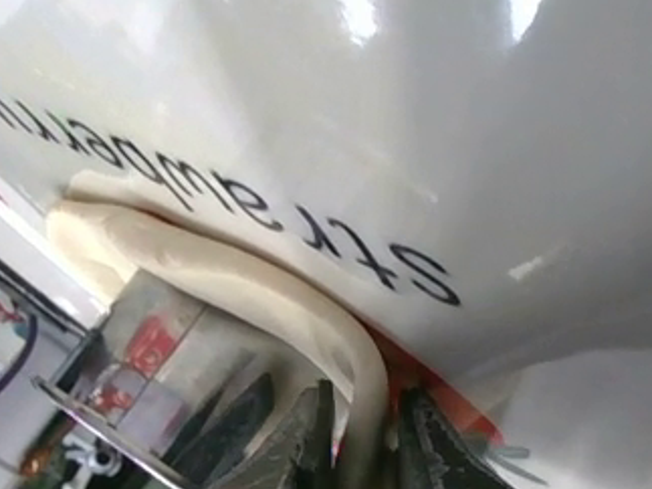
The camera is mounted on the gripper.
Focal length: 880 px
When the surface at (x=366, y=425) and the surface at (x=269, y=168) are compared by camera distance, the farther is the surface at (x=366, y=425).
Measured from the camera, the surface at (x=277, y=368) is 18.0 cm away.
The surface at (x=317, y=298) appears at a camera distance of 14.9 cm.
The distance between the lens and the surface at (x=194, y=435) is 18.0 cm.
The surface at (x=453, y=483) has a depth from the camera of 10.1 cm.
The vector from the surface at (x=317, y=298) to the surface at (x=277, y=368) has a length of 3.6 cm.
